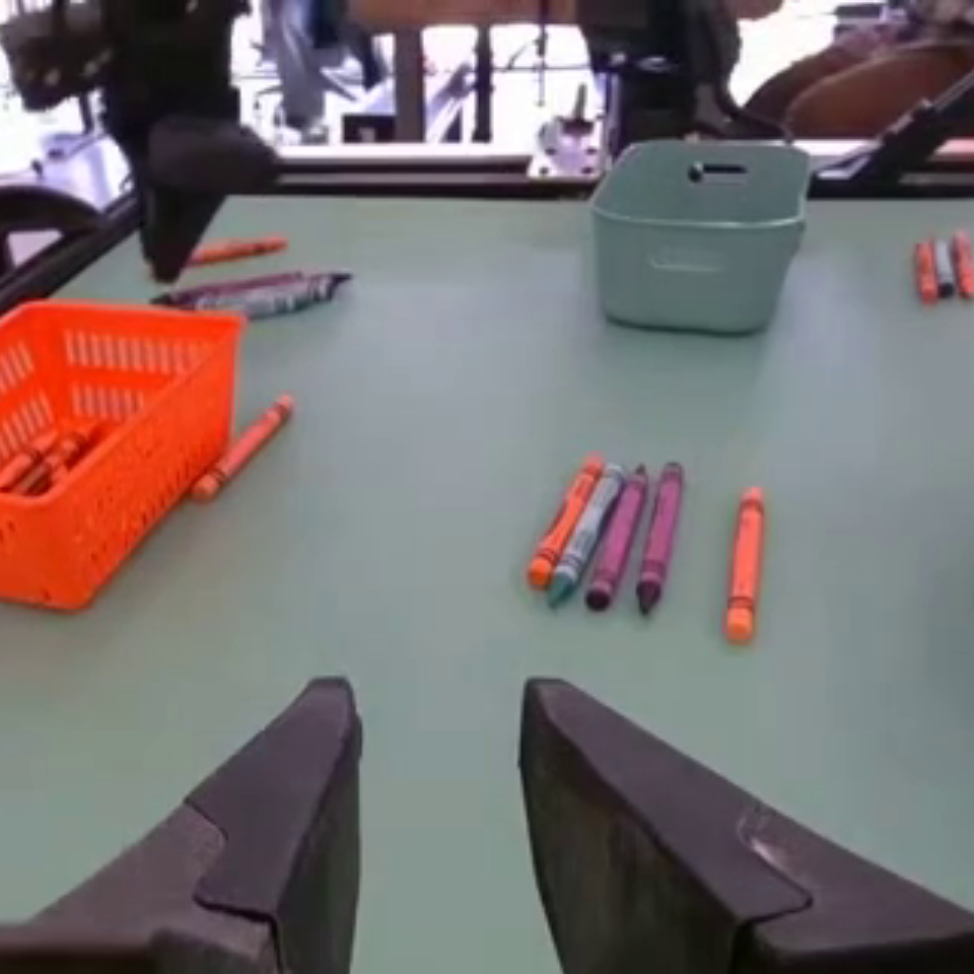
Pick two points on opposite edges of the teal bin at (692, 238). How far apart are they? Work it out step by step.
Real span ≈ 9.4 cm
Edge pixels: (594, 234), (797, 240)
Span in the image = √((797 − 594)² + (240 − 234)²) = 203 px
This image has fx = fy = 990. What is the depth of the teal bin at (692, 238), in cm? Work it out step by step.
Distance = focal length × real span ÷ span in the image = 990 × 9.4 ÷ 203 = 45.8 cm
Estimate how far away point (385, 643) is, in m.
0.320
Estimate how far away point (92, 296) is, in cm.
60.7
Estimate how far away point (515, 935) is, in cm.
22.9
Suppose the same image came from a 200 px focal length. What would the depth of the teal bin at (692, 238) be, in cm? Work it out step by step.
Distance = focal length × real span ÷ span in the image = 200 × 9.4 ÷ 203 = 9.3 cm
